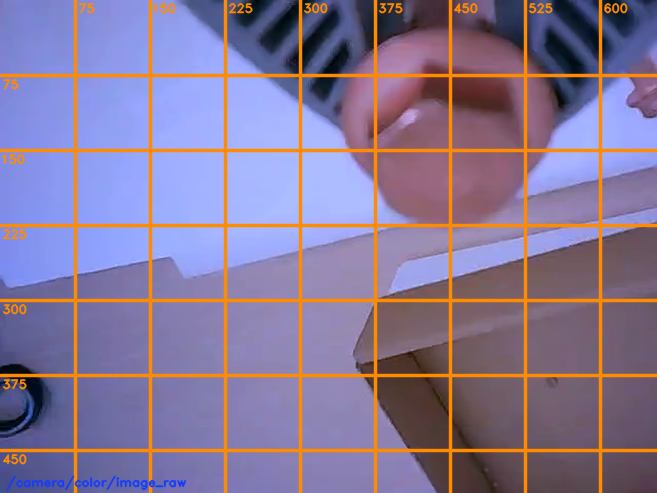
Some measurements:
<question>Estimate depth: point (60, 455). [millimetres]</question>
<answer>283</answer>
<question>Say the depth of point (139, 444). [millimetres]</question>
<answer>294</answer>
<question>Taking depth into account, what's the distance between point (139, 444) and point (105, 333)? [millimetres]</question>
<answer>80</answer>
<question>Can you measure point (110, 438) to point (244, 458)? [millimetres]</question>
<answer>85</answer>
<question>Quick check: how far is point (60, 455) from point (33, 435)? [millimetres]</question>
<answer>22</answer>
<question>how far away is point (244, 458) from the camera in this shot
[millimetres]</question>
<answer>298</answer>
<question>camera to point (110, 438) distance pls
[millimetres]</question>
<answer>293</answer>
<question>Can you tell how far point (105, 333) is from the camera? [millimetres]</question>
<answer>326</answer>
